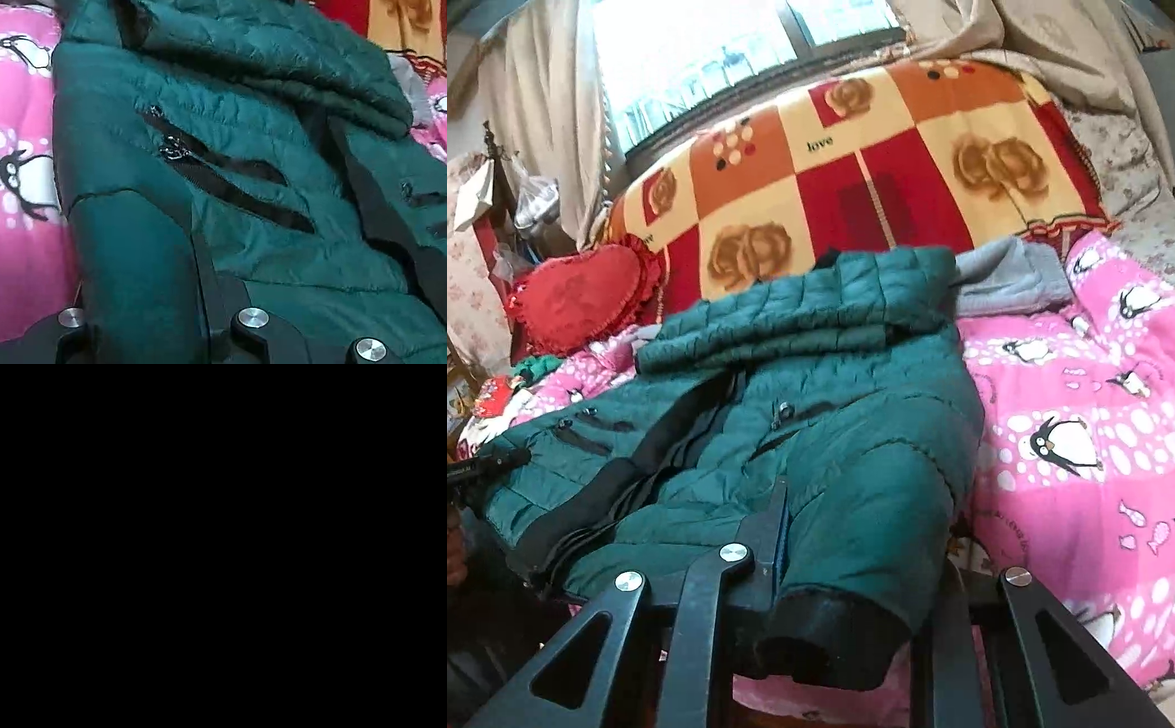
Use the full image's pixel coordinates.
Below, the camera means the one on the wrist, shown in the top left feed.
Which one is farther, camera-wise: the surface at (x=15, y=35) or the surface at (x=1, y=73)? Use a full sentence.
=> Of the surface at (x=15, y=35) and the surface at (x=1, y=73), the camera is farther from the surface at (x=15, y=35).
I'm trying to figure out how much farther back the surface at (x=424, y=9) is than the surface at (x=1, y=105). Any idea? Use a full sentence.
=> The depth gap between the surface at (x=1, y=105) and the farther surface at (x=424, y=9) is 47.9 cm.
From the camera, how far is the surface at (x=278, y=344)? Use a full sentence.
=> The surface at (x=278, y=344) sits 7.5 cm from the camera.
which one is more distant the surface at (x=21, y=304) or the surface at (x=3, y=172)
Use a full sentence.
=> Measured from the camera, the farther of the surface at (x=21, y=304) and the surface at (x=3, y=172) is the surface at (x=3, y=172).
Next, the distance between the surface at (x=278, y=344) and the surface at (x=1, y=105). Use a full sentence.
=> In the real scene, the surface at (x=278, y=344) and the surface at (x=1, y=105) are separated by 22.9 cm, point to point.
